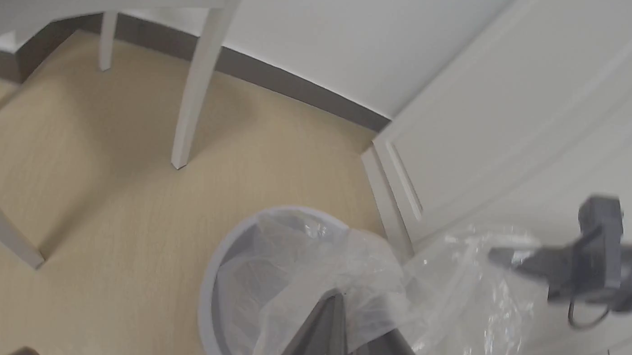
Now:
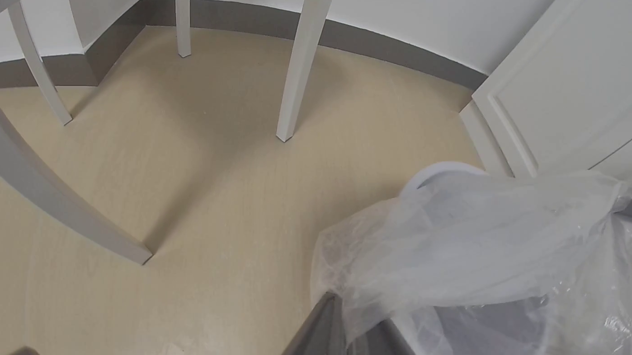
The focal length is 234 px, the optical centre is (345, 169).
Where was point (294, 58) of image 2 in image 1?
[186, 95]
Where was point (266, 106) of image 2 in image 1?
[168, 132]
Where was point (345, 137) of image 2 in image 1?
[238, 170]
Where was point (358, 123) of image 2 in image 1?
[254, 158]
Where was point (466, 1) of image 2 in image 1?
[379, 54]
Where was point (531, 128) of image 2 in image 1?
[419, 174]
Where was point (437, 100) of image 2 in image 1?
[341, 142]
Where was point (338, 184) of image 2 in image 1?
[222, 215]
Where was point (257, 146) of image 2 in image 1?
[151, 170]
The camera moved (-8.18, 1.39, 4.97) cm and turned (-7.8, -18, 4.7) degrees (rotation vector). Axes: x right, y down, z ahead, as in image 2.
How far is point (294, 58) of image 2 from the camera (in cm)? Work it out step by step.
In image 1: (186, 95)
Lens distortion: too large to triangulate
Estimated depth ≈ 32.0 cm
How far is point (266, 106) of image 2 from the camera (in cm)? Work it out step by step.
In image 1: (168, 132)
Lens distortion: too large to triangulate
Estimated depth ≈ 50.1 cm
